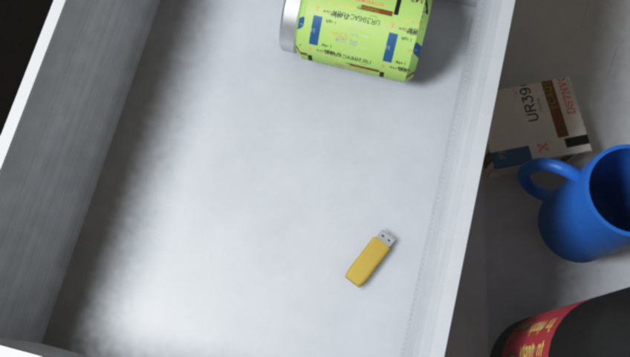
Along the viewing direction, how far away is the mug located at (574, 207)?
Estimated at 533 millimetres.

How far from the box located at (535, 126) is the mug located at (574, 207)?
Looks like 102 millimetres.

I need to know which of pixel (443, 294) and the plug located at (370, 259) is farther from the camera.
The plug located at (370, 259) is further.

